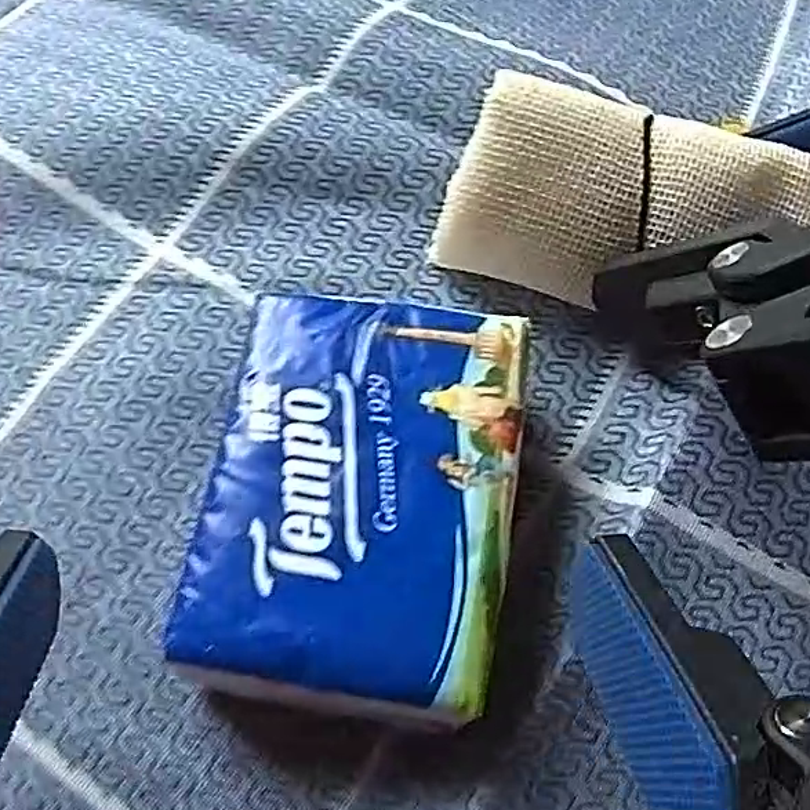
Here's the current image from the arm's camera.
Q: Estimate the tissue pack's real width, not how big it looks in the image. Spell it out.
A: fifty-one millimetres
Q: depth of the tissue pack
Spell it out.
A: one hundred thirty-three millimetres
